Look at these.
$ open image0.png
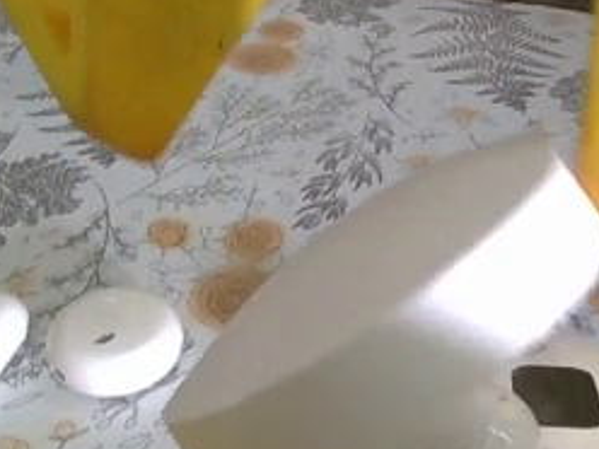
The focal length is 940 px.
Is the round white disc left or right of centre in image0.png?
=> left
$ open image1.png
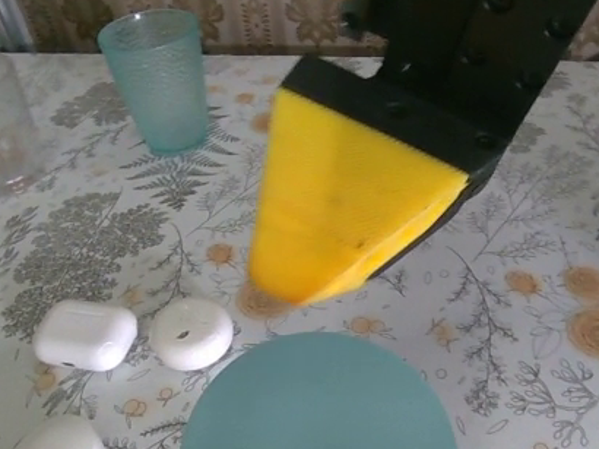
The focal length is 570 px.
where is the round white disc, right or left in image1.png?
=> left
